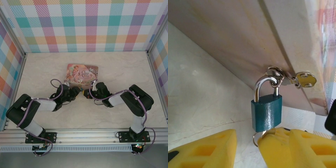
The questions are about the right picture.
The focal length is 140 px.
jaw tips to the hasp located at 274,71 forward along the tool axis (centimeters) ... 2.0
